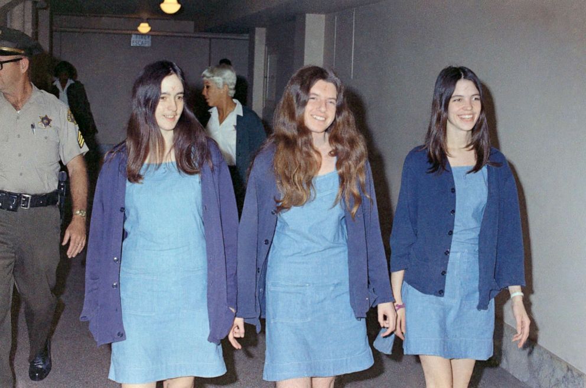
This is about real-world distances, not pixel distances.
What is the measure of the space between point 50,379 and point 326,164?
269 cm

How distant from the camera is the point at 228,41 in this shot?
1828 cm

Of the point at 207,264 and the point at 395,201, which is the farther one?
the point at 395,201

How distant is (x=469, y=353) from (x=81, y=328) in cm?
364

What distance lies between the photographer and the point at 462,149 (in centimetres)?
329

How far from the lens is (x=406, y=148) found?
679cm

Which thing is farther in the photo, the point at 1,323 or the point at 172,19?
the point at 172,19

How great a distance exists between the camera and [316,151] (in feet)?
9.92

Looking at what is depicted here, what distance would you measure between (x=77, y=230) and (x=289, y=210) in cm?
168

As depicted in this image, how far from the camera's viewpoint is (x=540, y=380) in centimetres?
460

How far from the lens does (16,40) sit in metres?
4.13

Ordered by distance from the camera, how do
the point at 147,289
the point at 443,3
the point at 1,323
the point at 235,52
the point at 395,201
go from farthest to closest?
the point at 235,52 > the point at 395,201 > the point at 443,3 > the point at 1,323 > the point at 147,289

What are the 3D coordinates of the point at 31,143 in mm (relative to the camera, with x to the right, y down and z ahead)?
(-1446, -279, 4145)

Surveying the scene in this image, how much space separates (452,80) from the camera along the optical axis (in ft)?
10.6

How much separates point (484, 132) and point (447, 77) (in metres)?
0.29

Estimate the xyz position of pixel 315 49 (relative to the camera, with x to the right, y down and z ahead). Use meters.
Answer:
(0.30, -1.87, 9.72)

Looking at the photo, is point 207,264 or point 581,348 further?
point 581,348

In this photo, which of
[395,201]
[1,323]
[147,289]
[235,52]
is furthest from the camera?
[235,52]

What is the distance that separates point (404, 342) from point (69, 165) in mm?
2211

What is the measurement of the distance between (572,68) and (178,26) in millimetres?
15569

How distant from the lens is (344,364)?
2.98 m

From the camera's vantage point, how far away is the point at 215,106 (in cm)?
627

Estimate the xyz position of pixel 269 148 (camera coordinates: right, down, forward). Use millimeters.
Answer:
(-97, -185, 3031)
